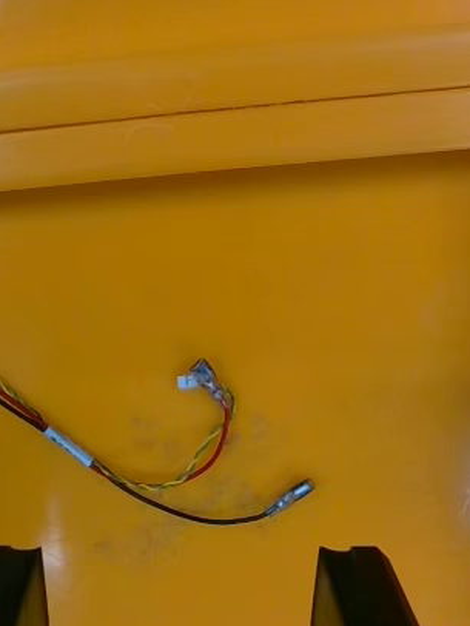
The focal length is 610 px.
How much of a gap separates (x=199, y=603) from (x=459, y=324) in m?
0.165

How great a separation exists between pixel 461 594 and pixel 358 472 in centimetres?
7.6

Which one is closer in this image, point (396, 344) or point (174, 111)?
point (174, 111)

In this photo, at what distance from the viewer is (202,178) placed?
220 mm

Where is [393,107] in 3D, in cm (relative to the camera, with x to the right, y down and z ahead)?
(4.0, -5.2, 15.2)

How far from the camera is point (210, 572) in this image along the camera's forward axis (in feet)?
0.896

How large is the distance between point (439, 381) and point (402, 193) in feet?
0.249

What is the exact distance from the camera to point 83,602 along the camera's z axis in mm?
277

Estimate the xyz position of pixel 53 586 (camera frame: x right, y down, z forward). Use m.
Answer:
(-0.082, 0.122, 0.275)

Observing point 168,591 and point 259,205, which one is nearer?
point 259,205

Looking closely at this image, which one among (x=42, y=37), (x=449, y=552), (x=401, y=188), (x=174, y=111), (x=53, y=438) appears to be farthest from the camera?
(x=449, y=552)

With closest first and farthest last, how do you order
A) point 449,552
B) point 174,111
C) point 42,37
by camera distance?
point 174,111 < point 42,37 < point 449,552

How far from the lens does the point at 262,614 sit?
0.920ft

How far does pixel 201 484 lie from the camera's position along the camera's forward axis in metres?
0.259

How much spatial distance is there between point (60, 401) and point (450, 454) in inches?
6.26

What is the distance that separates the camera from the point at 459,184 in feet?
0.733

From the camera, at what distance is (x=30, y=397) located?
0.245 m

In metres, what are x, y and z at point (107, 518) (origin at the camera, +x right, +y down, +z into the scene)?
(-0.055, 0.088, 0.264)

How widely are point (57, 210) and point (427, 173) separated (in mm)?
136

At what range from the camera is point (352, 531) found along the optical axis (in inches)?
10.52

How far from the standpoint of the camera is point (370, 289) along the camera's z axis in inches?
9.23

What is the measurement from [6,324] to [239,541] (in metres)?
0.135

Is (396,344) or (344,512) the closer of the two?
(396,344)
